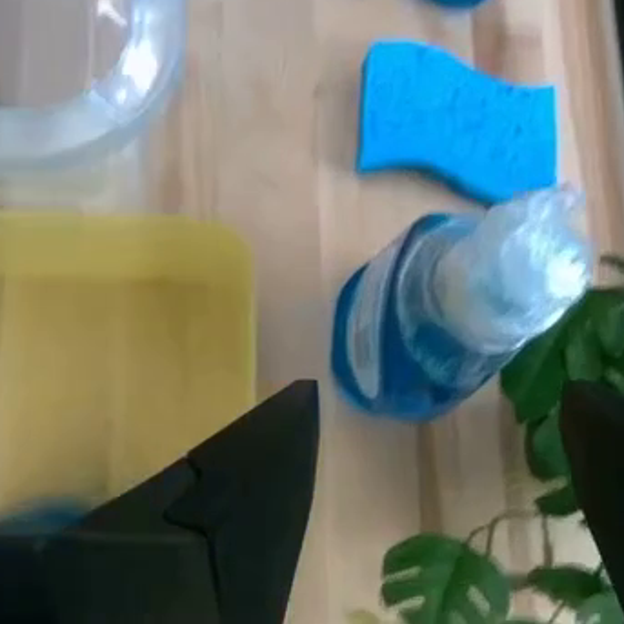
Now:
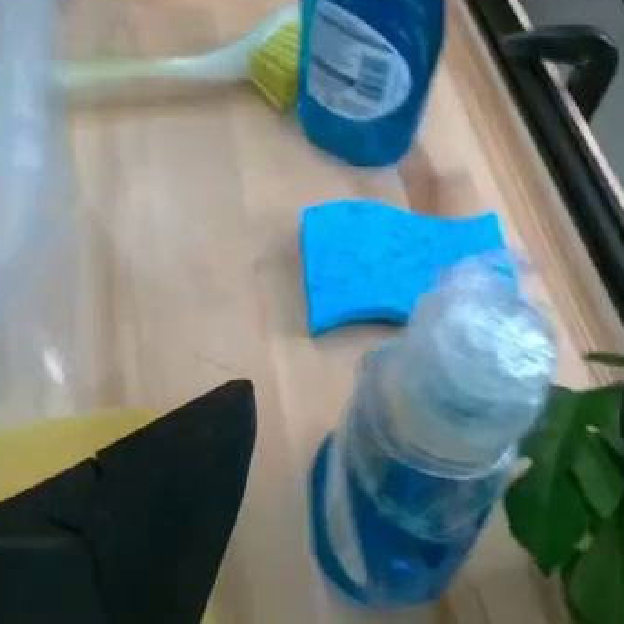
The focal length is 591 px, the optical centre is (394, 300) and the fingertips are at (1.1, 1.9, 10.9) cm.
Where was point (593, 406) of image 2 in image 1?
[595, 305]
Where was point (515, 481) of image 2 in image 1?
[519, 353]
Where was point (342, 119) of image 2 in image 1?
out of view
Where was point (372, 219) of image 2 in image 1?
[436, 69]
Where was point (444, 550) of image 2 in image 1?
[452, 393]
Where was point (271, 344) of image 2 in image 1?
[319, 170]
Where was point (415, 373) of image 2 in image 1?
[476, 270]
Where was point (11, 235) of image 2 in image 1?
[151, 82]
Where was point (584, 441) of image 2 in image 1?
[582, 331]
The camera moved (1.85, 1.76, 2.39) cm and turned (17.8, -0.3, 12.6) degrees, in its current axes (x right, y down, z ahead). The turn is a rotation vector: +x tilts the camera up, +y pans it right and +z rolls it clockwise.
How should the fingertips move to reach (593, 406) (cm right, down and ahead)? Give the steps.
Same point in image 1: (595, 305)
Lens distortion: small
With the camera's turn undone = (595, 305) rotated by (-17.8, 0.3, -12.6) degrees = (624, 446)
Disparity in y = 446 - 406 = 40 px
Pixels from centre = 446 - 300 = 146 px
Depth = (focal length * move down - pixels from centre * move ahead) / disparity = (591 * 1.76 - 146 * 2.39) / 40 = (1040.16 - 348.94) / 40 = 691.22 / 40 = 17.3 cm
Right of the camera = (x - centre x) * depth / focal length = (593 - 394) * 17.3 / 591 = 5.8 cm
Down from the camera = (y - centre y) * depth / focal length = (406 - 300) * 17.3 / 591 = 3.1 cm
From the fingertips = (right, down, depth) - fingertips = (5.8, 3.1, 17.3) - (1.1, 1.9, 10.9) = (4.7, 1.2, 6.4) cm
Between the fingers? no
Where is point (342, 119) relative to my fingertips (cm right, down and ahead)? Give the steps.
Same point in image 1: out of view, so can't triangulate
Estimated depth: about 31.4 cm
Right of the camera = (x - centre x) * depth / focal length = (342 - 394) * 31.4 / 591 = -2.8 cm
Down from the camera = (y - centre y) * depth / focal length = (119 - 300) * 31.4 / 591 = -9.6 cm
From the fingertips = (right, down, depth) - fingertips = (-2.8, -9.6, 31.4) - (1.1, 1.9, 10.9) = (-3.9, -11.5, 20.5) cm
Between the fingers? no
